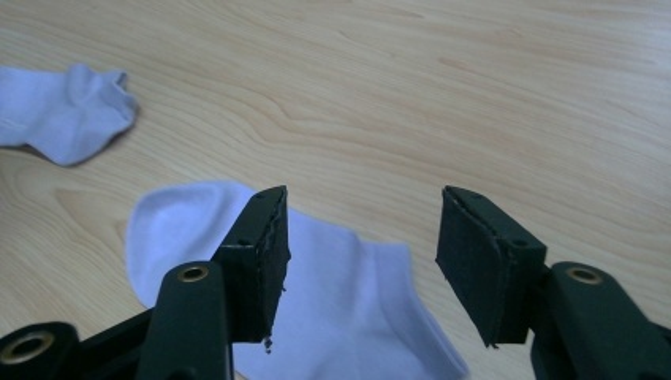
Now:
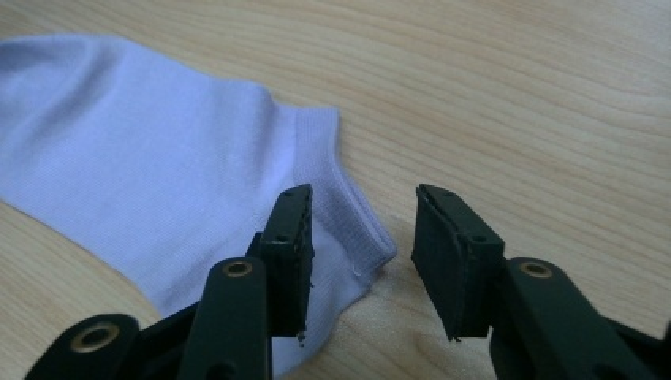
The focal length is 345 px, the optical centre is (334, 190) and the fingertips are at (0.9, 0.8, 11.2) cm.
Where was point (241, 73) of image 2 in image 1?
[327, 211]
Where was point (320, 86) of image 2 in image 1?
[389, 223]
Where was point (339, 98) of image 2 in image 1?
[406, 234]
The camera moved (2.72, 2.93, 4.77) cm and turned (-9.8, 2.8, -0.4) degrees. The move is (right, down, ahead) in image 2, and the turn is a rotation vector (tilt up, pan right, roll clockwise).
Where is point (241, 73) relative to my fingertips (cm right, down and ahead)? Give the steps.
Same point in image 1: (327, 211)
Lens distortion: small
Without the rotation = (327, 211) rotated by (9.8, -2.8, 0.4) degrees = (310, 152)
Disparity in y = 152 - 73 = 79 px
Pixels from centre = 152 - 190 = -38 px
Depth = (focal length * move down - pixels from centre * move ahead) / disparity = (345 * 2.93 - (-38) * 4.77) / 79 = (1010.85 - (-181.26)) / 79 = 1192.11 / 79 = 15.1 cm
Right of the camera = (x - centre x) * depth / focal length = (241 - 334) * 15.1 / 345 = -4.1 cm
Down from the camera = (y - centre y) * depth / focal length = (73 - 190) * 15.1 / 345 = -5.1 cm
Offset = (right, down, depth) - fingertips = (-4.1, -5.1, 15.1) - (0.9, 0.8, 11.2) = (-5.0, -5.9, 3.9) cm
Between the fingers? no
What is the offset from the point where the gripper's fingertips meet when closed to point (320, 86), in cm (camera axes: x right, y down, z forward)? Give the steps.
Same point in image 1: (389, 223)
Lens distortion: small
Without the rotation = (389, 223) rotated by (9.8, -2.8, 0.4) degrees = (372, 164)
Disparity in y = 164 - 86 = 78 px
Pixels from centre = 164 - 190 = -26 px
Depth = (focal length * move down - pixels from centre * move ahead) / disparity = (345 * 2.93 - (-26) * 4.77) / 78 = (1010.85 - (-124.02)) / 78 = 1134.87 / 78 = 14.5 cm
Right of the camera = (x - centre x) * depth / focal length = (320 - 334) * 14.5 / 345 = -0.6 cm
Down from the camera = (y - centre y) * depth / focal length = (86 - 190) * 14.5 / 345 = -4.4 cm
Offset = (right, down, depth) - fingertips = (-0.6, -4.4, 14.5) - (0.9, 0.8, 11.2) = (-1.5, -5.2, 3.3) cm
Between the fingers? no
